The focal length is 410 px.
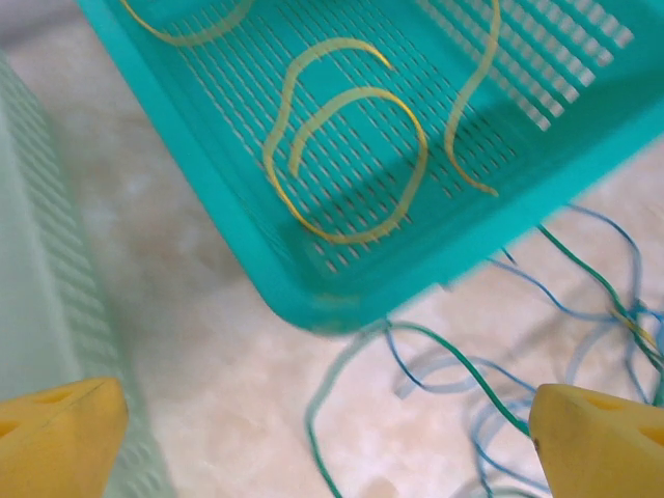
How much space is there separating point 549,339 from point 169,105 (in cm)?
25.6

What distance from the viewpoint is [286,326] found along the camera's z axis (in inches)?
10.13

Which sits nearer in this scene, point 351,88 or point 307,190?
point 307,190

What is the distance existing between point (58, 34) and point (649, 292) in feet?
1.601

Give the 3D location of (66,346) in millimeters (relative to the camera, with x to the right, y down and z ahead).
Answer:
(-109, 39, 170)

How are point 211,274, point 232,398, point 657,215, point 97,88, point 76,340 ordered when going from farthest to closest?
point 97,88 → point 657,215 → point 211,274 → point 232,398 → point 76,340

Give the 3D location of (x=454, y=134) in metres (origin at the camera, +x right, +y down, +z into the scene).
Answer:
(0.097, -0.088, 0.304)

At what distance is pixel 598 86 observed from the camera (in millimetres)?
249

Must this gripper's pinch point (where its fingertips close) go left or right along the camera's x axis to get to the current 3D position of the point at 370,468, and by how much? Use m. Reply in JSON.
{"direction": "right", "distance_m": 0.025}

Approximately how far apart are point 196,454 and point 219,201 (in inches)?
6.04

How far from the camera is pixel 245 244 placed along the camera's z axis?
0.535ft

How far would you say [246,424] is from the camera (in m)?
0.238

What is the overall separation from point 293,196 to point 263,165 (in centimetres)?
3.3

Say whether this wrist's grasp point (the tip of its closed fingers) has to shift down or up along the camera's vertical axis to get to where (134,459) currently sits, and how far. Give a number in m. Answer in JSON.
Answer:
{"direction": "down", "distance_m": 0.064}

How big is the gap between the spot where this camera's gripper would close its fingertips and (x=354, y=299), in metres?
0.066

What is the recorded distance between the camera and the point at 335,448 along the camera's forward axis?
234mm

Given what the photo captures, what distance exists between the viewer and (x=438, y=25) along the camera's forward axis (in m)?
0.324

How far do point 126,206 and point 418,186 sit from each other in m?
0.205

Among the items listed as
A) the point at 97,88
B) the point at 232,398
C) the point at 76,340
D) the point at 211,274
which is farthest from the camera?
the point at 97,88

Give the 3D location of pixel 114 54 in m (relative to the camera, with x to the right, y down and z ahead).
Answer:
(-0.101, -0.095, 0.194)

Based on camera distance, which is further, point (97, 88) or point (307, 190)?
point (97, 88)

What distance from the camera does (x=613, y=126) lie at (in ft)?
0.647

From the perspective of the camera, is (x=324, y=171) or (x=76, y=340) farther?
(x=324, y=171)

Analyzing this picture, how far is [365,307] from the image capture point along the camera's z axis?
15.5 centimetres

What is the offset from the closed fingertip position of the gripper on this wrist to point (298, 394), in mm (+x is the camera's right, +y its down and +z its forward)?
(-17, 51, 150)

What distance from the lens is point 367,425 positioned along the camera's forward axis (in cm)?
23.8

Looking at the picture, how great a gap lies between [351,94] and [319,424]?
234mm
